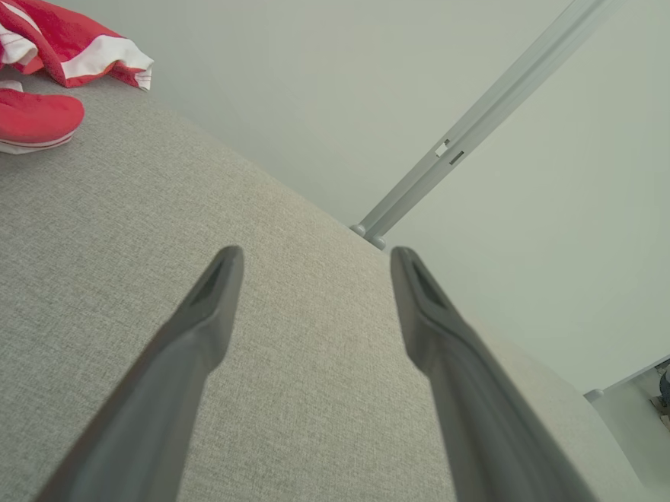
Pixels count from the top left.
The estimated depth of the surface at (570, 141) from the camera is 69.1 cm.
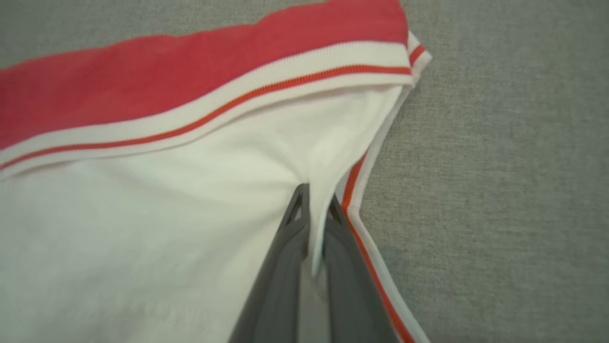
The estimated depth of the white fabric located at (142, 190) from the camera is 10.3 cm.
